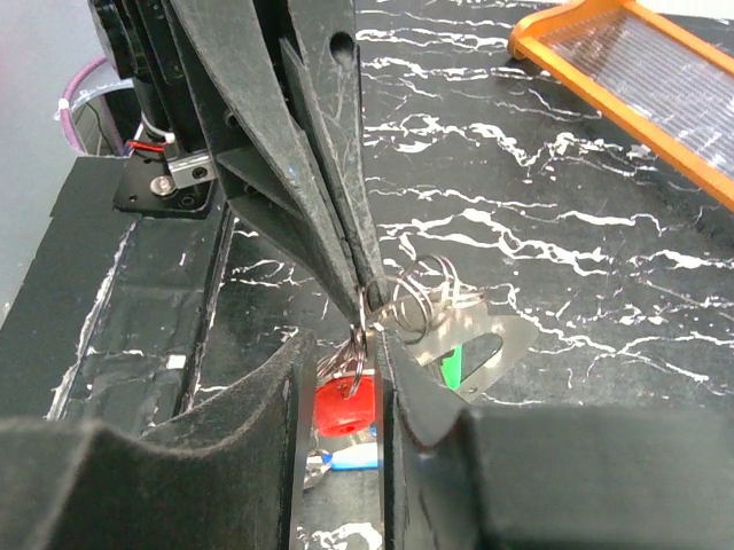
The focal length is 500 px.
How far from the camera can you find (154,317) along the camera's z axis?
1.059ft

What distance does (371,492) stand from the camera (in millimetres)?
267

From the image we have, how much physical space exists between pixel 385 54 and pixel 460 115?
11.4 centimetres

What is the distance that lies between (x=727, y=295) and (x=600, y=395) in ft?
0.474

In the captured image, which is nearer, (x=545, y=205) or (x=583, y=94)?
(x=545, y=205)

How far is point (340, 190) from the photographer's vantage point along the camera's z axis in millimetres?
149

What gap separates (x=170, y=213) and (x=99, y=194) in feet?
0.196

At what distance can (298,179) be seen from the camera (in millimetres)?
144

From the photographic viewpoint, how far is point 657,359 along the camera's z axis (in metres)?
0.328

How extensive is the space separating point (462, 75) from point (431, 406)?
47.7cm

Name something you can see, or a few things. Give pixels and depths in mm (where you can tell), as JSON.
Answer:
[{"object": "red key tag", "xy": [344, 403]}, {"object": "blue tag", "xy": [352, 456], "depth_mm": 276}]

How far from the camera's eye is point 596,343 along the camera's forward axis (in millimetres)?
331

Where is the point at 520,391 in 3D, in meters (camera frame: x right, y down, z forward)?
(0.095, 0.073, 0.308)

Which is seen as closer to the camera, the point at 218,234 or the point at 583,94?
the point at 218,234

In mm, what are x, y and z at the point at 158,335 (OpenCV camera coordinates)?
(-133, 38, 316)

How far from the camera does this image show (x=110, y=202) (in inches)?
14.63

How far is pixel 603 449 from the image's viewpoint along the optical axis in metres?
0.032

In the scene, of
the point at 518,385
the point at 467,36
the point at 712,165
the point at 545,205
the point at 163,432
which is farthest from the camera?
the point at 467,36
